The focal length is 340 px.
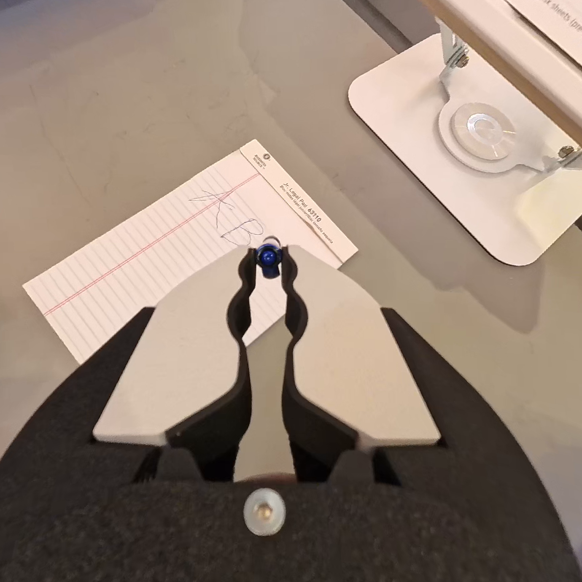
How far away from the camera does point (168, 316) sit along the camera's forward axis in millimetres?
90

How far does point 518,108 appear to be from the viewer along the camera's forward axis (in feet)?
1.120

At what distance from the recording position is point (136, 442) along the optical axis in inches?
2.42

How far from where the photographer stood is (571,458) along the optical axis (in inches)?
10.38

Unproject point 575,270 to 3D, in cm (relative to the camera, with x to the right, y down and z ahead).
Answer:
(24.2, -2.0, 31.1)

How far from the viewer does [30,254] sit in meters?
0.222

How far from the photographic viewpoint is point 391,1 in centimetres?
36.2

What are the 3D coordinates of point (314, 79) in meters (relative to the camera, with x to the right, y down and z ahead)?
(0.020, -0.200, 0.313)

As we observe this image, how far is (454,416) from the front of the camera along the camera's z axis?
70mm

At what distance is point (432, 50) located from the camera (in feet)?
1.140

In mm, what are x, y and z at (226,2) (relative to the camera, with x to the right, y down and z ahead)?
(-66, -286, 318)

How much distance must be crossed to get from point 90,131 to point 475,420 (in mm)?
311

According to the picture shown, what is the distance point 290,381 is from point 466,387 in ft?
0.124

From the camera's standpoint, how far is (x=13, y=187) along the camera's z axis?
231mm
